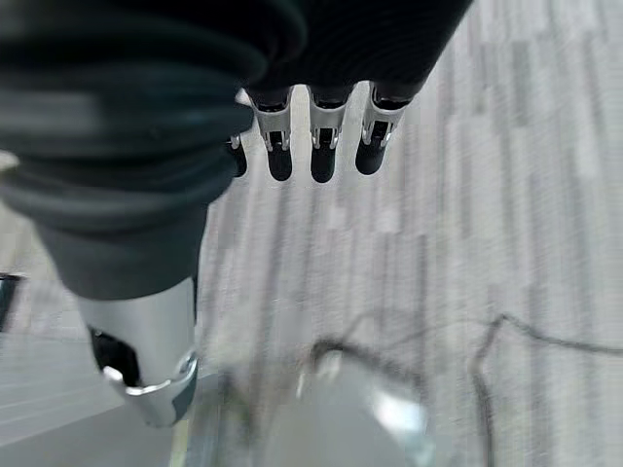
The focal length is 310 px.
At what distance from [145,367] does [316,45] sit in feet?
0.252

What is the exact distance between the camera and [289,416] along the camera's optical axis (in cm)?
50.7

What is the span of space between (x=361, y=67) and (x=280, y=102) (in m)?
0.070

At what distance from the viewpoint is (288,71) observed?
70 millimetres

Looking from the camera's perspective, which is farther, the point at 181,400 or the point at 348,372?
the point at 348,372

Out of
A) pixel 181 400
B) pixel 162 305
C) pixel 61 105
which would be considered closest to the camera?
pixel 61 105

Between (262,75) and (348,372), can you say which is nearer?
(262,75)

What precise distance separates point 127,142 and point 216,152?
0.056 ft

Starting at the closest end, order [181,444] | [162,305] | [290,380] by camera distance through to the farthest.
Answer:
[162,305]
[181,444]
[290,380]

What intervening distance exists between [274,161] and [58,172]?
15.3cm

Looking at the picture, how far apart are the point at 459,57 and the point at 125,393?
0.872 meters

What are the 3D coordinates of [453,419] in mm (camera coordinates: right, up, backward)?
(249, -271, -489)

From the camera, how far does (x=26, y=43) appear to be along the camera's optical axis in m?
0.036

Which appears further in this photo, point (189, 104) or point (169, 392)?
point (169, 392)

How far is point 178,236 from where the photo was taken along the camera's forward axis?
57 mm

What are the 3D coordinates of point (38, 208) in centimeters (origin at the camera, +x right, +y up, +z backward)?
(-3.8, 0.6, -4.6)

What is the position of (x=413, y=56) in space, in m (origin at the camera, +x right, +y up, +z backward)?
(0.024, 0.039, -0.062)

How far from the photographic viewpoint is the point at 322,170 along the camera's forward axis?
19.3 centimetres

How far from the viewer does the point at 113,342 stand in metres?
0.063

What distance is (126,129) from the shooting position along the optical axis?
0.044 meters

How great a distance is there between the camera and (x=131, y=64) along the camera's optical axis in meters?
0.042

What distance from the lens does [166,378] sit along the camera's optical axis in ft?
0.244
